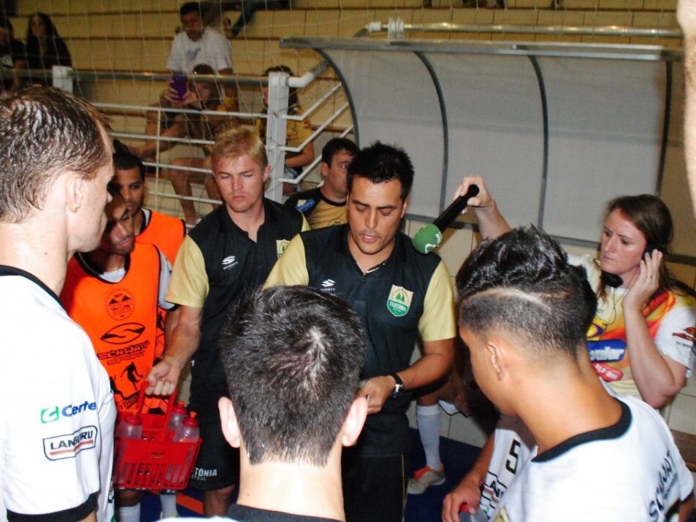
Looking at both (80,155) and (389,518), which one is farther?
(389,518)

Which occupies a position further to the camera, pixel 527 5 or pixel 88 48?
pixel 88 48

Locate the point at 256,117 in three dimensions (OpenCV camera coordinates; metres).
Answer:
(-0.76, -1.19, 5.21)

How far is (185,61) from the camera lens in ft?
24.3

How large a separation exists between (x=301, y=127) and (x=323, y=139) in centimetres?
33

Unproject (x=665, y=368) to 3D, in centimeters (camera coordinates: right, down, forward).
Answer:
(142, 48, 283)

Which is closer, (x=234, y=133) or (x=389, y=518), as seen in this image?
(x=389, y=518)

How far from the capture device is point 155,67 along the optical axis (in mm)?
8751

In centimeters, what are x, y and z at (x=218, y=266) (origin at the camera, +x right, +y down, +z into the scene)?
(-71, 3, 342)

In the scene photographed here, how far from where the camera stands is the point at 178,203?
672 centimetres

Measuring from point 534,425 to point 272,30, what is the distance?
24.4 feet

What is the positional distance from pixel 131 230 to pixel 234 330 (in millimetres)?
2085

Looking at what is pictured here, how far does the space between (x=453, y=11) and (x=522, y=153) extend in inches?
115

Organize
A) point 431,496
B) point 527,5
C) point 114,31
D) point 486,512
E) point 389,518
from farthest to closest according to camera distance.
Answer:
point 114,31 > point 527,5 > point 431,496 > point 389,518 > point 486,512

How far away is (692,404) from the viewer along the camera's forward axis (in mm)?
4578

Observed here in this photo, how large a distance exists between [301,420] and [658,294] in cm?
246

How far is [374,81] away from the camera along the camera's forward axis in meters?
4.96

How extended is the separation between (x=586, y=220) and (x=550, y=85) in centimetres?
102

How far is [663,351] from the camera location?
2.96 meters

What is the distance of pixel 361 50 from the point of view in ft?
14.8

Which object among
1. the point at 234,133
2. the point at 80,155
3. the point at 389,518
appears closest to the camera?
the point at 80,155

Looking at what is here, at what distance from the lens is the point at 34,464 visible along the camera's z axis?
136 cm

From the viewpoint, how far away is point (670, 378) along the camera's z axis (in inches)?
111
